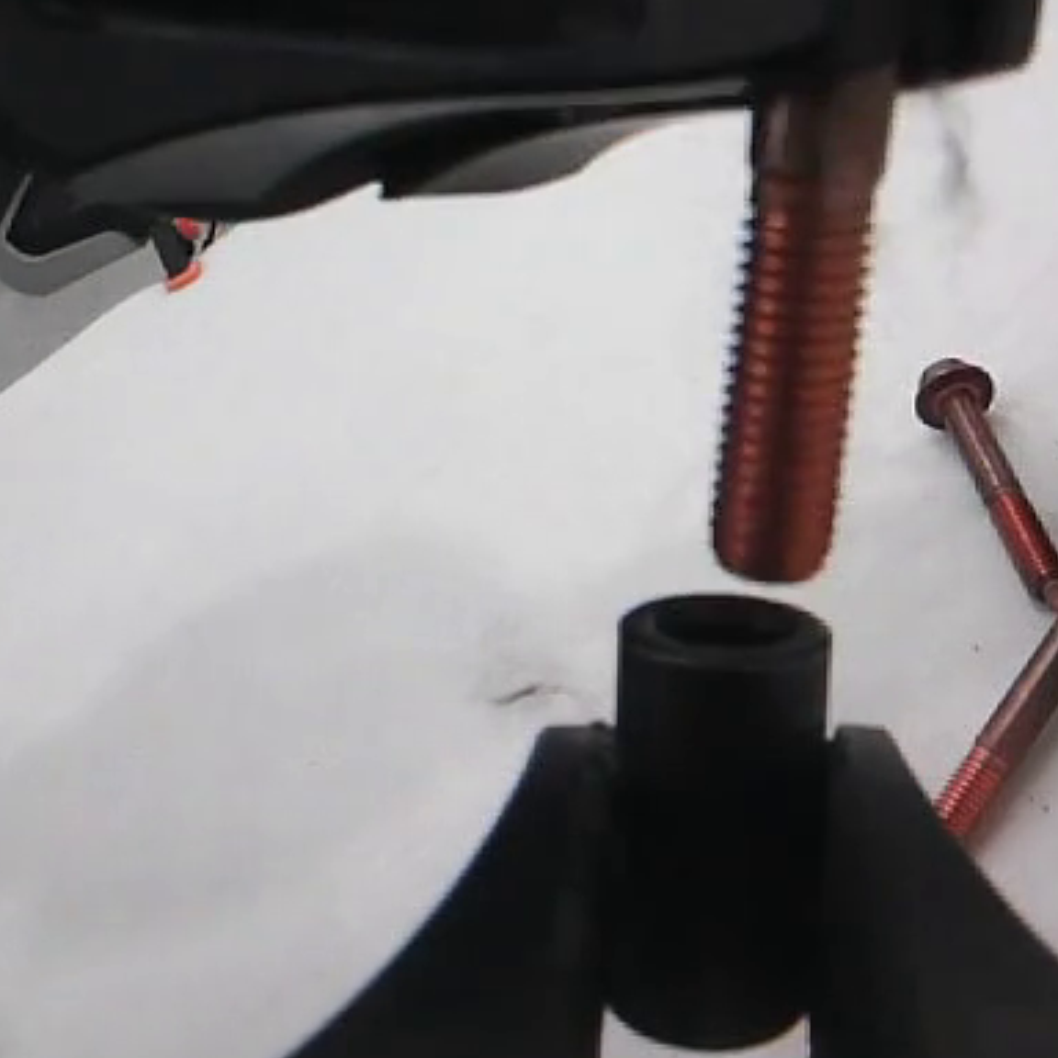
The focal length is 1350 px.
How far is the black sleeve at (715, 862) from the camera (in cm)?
11.3
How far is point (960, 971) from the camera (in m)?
0.083
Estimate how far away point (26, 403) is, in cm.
61.0
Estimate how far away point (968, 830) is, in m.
0.265
